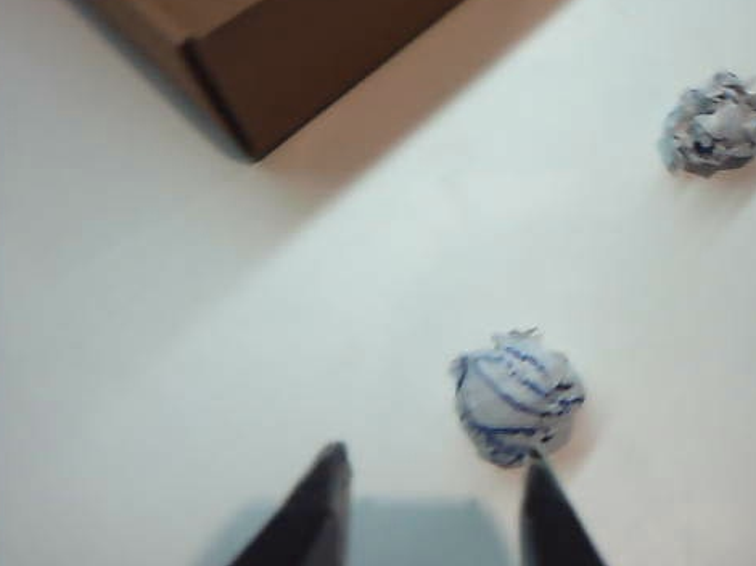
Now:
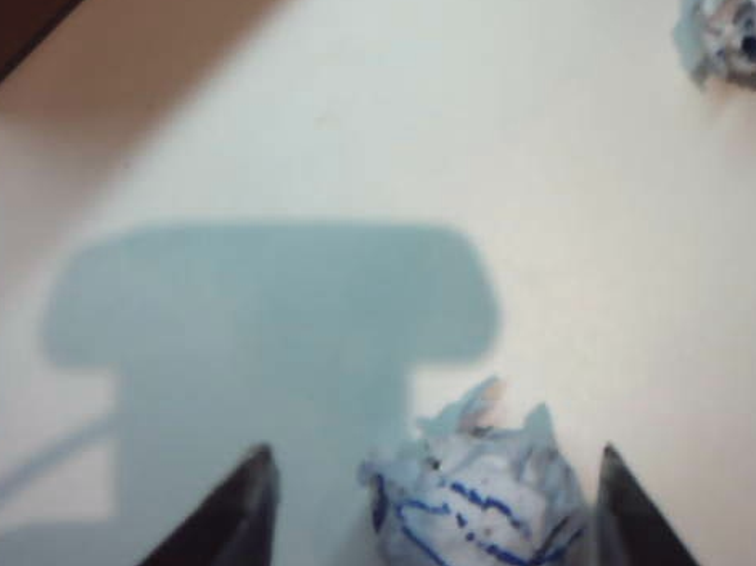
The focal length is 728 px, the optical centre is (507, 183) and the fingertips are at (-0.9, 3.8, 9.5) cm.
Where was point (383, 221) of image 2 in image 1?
[475, 235]
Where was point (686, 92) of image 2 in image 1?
[663, 178]
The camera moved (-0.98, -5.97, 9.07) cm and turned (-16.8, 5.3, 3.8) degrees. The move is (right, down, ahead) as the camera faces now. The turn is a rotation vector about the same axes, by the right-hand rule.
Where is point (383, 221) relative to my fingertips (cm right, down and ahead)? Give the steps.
Same point in image 1: (475, 235)
Lens distortion: small
With the camera's turn undone = (475, 235) rotated by (16.8, -5.3, -3.8) degrees = (402, 23)
Shift in y = 23 - 221 = -198 px
Pixels from centre = 23 - 183 = -160 px
Depth = (focal length · move down - pixels from centre · move ahead) / shift = (728 · (-5.97) - (-160) · 9.07) / (-198) = (-4346.16 - (-1451.2)) / (-198) = -2894.96 / (-198) = 14.6 cm
Right of the camera = (x - centre x) · depth / focal length = (383 - 507) · 14.6 / 728 = -2.5 cm
Down from the camera = (y - centre y) · depth / focal length = (221 - 183) · 14.6 / 728 = 0.8 cm
Offset = (right, down, depth) - fingertips = (-2.5, 0.8, 14.6) - (-0.9, 3.8, 9.5) = (-1.6, -3.0, 5.1) cm
Would the fingertips close on that exact spot? no
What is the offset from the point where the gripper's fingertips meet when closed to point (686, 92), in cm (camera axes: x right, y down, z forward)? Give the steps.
Same point in image 1: (663, 178)
Lens distortion: small
With the camera's turn undone = (663, 178) rotated by (16.8, -5.3, -3.8) degrees = (591, -49)
Shift in y = -49 - 92 = -141 px
Pixels from centre = -49 - 183 = -232 px
Depth = (focal length · move down - pixels from centre · move ahead) / shift = (728 · (-5.97) - (-232) · 9.07) / (-141) = (-4346.16 - (-2104.24)) / (-141) = -2241.92 / (-141) = 15.9 cm
Right of the camera = (x - centre x) · depth / focal length = (686 - 507) · 15.9 / 728 = 3.9 cm
Down from the camera = (y - centre y) · depth / focal length = (92 - 183) · 15.9 / 728 = -2.0 cm
Offset = (right, down, depth) - fingertips = (3.9, -2.0, 15.9) - (-0.9, 3.8, 9.5) = (4.8, -5.8, 6.4) cm
Would the fingertips close on that exact spot? no
